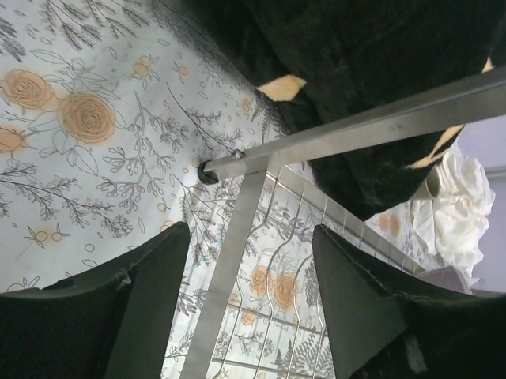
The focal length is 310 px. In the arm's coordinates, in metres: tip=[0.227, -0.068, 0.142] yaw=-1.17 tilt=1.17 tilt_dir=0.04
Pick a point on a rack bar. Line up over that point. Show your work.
Rack bar: at (473, 99)
Where the gripper would land: (142, 237)
Offset right in the image ~ 0.043 m
Offset up in the image ~ 0.051 m
Image right, in the arm's axes = (cos(yaw), sin(yaw)) = (cos(-1.17), sin(-1.17)) = (0.390, -0.921)
Image up, in the arm's axes = (-sin(yaw), cos(yaw)) = (0.921, 0.390)
Move = offset right * image right + offset up * image up = 0.043 * (0.390, -0.921) + 0.051 * (0.921, 0.390) = (0.064, -0.020) m
New position = tip + move = (0.227, -0.068) + (0.064, -0.020) = (0.291, -0.088) m
Length of the move = sqrt(0.064**2 + (-0.020)**2) = 0.067 m
Lined up to begin with (within 0.02 m)? 0.067 >= 0.02, so no
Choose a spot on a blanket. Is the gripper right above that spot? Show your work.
Blanket: at (329, 59)
Where the gripper would land: (142, 237)
Offset right in the image ~ 0.107 m
Offset up in the image ~ 0.149 m
Image right, in the arm's axes = (cos(yaw), sin(yaw)) = (cos(-1.17), sin(-1.17)) = (0.390, -0.921)
Image up, in the arm's axes = (-sin(yaw), cos(yaw)) = (0.921, 0.390)
Move = offset right * image right + offset up * image up = 0.107 * (0.390, -0.921) + 0.149 * (0.921, 0.390) = (0.179, -0.040) m
New position = tip + move = (0.227, -0.068) + (0.179, -0.040) = (0.406, -0.108) m
Length of the move = sqrt(0.179**2 + (-0.040)**2) = 0.183 m
Lined up (within 0.02 m)? 0.183 >= 0.02, so no
